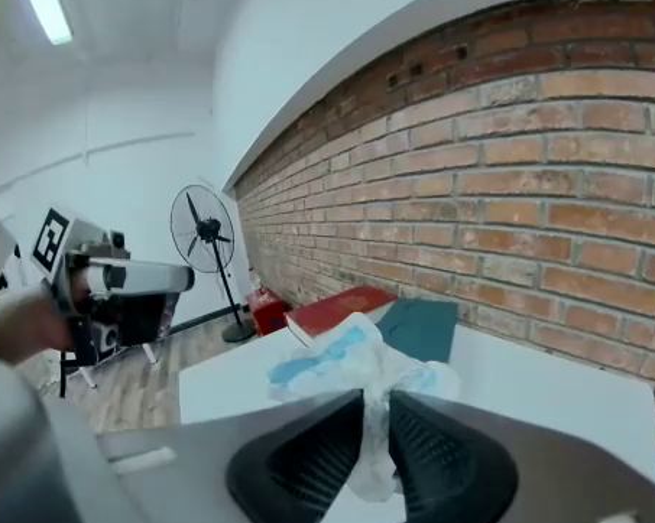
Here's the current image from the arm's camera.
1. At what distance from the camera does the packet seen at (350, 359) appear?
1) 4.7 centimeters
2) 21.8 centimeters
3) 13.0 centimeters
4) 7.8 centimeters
3
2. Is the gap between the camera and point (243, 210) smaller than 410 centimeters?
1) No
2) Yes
2
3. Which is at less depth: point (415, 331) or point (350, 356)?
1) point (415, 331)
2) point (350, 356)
2
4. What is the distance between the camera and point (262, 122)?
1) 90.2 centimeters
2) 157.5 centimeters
1
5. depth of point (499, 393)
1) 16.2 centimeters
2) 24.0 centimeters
2
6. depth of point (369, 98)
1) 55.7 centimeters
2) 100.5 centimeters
1
